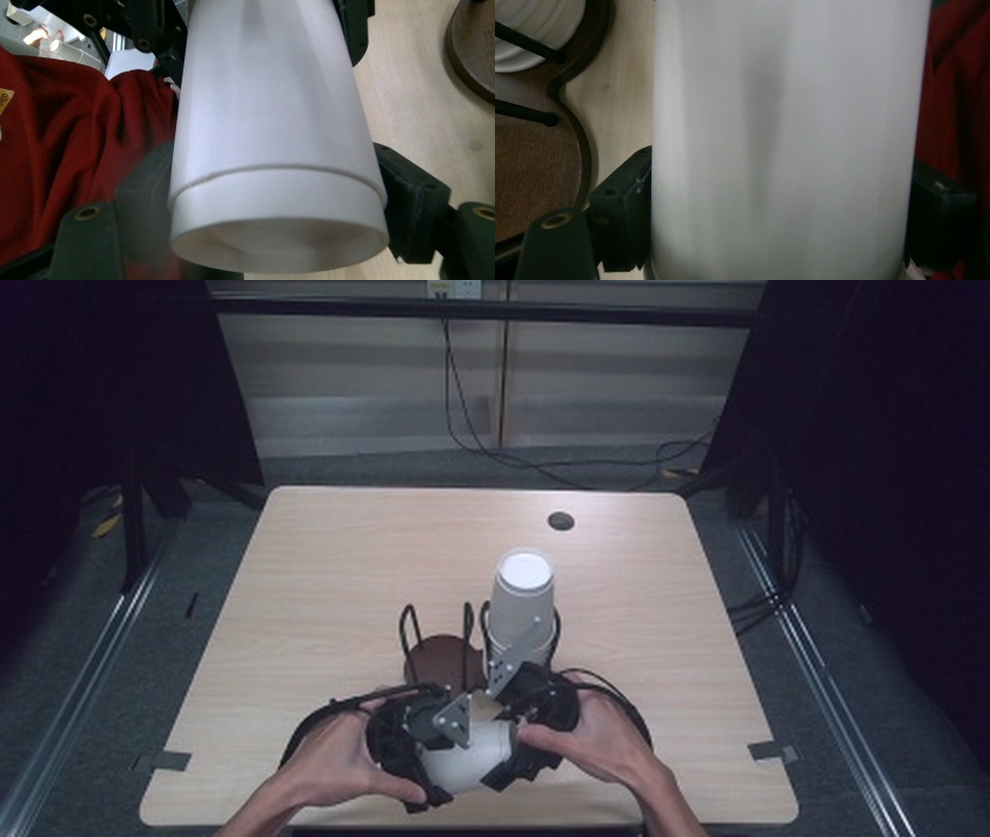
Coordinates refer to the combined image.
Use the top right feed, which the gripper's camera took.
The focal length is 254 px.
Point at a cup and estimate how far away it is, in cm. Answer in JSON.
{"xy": [787, 117], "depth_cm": 5.0}
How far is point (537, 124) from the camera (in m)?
0.15
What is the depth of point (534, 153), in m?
0.15
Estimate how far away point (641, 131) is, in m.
0.16
